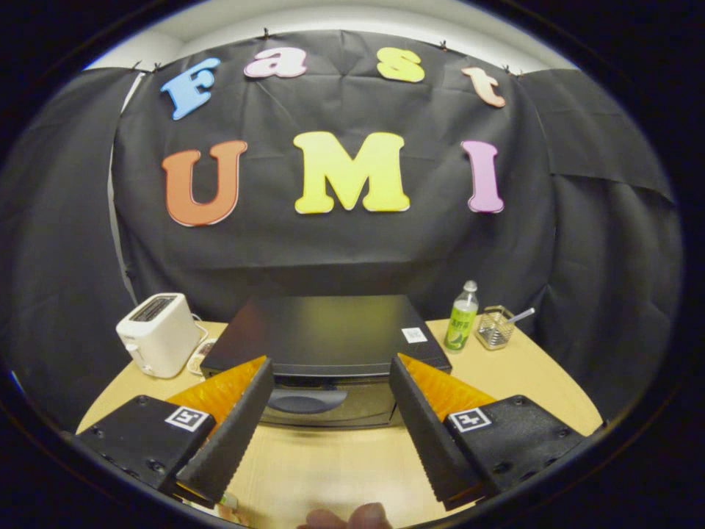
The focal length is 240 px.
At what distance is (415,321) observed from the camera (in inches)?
14.00

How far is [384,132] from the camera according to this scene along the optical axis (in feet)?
2.213

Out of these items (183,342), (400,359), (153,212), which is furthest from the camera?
(153,212)

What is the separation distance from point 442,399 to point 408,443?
0.316m

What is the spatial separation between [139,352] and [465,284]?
2.374ft

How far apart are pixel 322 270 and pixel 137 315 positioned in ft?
1.733

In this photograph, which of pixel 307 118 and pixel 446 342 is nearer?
pixel 446 342

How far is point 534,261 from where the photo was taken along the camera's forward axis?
30.75 inches

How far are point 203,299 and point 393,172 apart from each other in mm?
779

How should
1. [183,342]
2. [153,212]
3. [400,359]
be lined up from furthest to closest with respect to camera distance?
[153,212] → [183,342] → [400,359]

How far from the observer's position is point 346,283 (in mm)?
722

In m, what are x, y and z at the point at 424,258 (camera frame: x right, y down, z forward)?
(0.226, -0.024, 0.736)

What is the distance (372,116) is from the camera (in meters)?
0.659

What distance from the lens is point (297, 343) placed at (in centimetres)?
29.6

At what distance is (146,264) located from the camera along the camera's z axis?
25.03 inches

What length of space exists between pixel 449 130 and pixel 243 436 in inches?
38.25

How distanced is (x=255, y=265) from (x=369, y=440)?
23.84 inches

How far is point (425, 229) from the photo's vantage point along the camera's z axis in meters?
0.725

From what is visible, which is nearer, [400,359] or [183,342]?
[400,359]

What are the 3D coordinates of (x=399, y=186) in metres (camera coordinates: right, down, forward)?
(0.151, -0.282, 0.712)

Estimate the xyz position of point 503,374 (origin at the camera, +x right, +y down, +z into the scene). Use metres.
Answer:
(0.345, 0.273, 0.406)

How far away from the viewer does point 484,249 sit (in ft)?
2.503

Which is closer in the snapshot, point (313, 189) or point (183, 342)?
point (183, 342)
